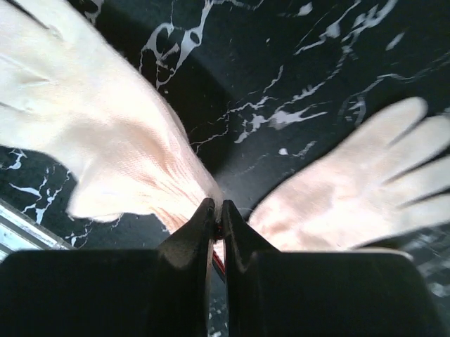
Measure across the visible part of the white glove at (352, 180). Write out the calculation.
Actual size ≈ 13.3 cm
Edges: (258, 205), (428, 160)
Size in the image = sqrt((428 - 258)^2 + (205 - 160)^2) = 176 px
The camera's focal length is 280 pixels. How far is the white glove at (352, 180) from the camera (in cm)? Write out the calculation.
Depth = focal length * actual size / size in the image = 280 * 13.3 / 176 = 21.2 cm
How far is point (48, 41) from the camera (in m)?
0.161
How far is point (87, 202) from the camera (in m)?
0.195
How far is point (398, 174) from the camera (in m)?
0.208
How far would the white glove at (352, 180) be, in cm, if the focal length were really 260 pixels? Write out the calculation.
Depth = focal length * actual size / size in the image = 260 * 13.3 / 176 = 19.6 cm
